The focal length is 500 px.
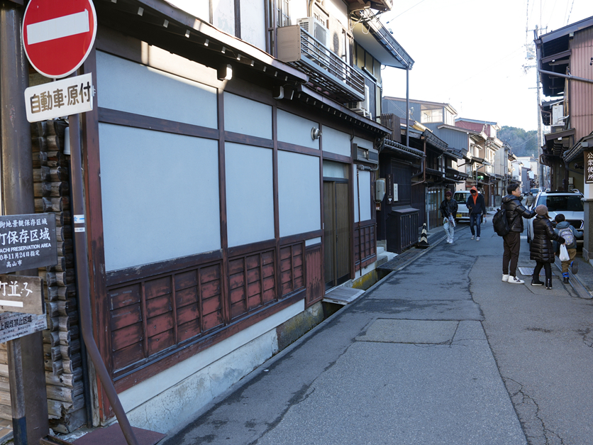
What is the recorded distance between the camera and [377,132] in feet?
46.3

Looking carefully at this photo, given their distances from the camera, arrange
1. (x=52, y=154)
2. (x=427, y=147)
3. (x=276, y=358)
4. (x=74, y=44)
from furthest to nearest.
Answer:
(x=427, y=147) > (x=276, y=358) > (x=52, y=154) > (x=74, y=44)

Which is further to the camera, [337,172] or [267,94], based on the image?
[337,172]

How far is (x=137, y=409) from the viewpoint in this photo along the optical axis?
500 cm

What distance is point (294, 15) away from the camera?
9.81m

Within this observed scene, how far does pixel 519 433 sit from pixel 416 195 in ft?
64.1

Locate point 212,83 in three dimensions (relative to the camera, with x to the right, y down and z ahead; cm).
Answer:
(-107, -177, 642)

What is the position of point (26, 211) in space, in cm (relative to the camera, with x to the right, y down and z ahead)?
(-205, -8, 381)

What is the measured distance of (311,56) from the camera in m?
9.43

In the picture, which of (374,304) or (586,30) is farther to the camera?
(586,30)

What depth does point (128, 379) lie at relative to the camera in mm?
4864

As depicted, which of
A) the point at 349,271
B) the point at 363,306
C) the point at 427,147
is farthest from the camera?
the point at 427,147

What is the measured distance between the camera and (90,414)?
449 cm

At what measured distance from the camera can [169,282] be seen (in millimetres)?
5573

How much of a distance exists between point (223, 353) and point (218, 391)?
0.49 metres

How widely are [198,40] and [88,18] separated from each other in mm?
2166

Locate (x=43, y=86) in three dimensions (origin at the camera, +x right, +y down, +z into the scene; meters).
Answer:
(-1.81, -0.98, 3.63)

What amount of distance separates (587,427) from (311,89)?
6.64m

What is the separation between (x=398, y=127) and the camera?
20.3 m

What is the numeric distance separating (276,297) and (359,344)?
1633 millimetres

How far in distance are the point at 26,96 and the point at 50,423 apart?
2813mm

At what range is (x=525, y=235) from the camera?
78.2 ft

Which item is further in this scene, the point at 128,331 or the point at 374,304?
the point at 374,304
